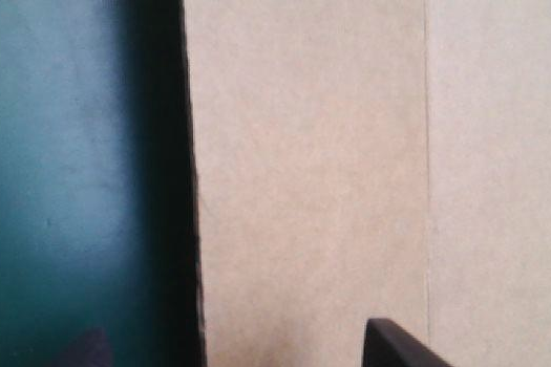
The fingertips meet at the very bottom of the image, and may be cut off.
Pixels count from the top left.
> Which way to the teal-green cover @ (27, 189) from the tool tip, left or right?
left
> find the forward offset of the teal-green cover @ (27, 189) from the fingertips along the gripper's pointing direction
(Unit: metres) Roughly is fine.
approximately 0.03 metres
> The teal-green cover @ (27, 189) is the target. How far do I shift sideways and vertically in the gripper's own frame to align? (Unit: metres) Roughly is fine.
0.06 metres to the left, 0.03 metres up
